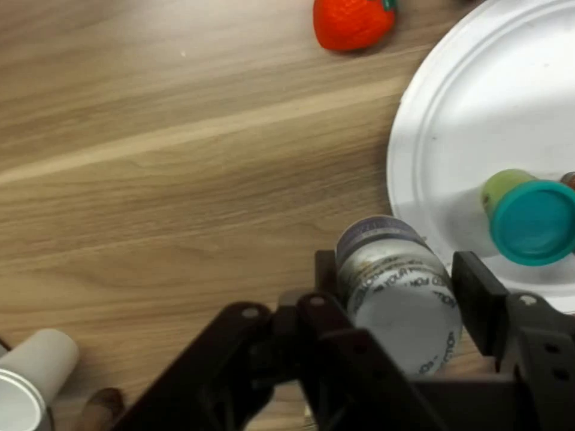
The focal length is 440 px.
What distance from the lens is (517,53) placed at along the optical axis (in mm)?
253

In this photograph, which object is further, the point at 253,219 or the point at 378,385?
the point at 253,219

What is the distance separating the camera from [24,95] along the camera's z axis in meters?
0.32

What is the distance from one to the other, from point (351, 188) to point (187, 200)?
121 millimetres

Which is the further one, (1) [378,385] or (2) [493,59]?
(2) [493,59]

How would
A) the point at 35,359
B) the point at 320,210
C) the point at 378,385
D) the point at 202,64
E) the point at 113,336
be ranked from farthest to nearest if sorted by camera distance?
1. the point at 113,336
2. the point at 35,359
3. the point at 320,210
4. the point at 202,64
5. the point at 378,385

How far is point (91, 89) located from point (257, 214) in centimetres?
14.1

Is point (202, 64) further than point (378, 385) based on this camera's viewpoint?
Yes

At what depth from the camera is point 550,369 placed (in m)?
0.09

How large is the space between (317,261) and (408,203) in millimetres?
151

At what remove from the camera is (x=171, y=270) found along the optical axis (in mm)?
354

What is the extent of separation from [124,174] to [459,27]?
9.61 inches

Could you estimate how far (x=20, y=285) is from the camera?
38.4 cm

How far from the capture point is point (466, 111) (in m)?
0.27

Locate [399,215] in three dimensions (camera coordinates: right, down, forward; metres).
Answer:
(0.074, 0.000, 0.286)

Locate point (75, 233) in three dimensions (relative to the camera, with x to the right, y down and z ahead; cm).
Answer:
(-16.5, 1.4, 35.5)

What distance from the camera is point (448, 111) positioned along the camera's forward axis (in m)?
0.27

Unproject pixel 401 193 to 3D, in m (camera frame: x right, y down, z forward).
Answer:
(0.074, -0.014, 0.281)

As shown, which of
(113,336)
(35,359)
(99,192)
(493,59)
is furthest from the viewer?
(113,336)

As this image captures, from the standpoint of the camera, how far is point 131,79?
30.3 centimetres

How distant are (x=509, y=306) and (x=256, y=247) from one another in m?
0.23

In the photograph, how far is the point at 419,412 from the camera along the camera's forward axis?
2.90 inches

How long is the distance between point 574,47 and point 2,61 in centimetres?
36.7
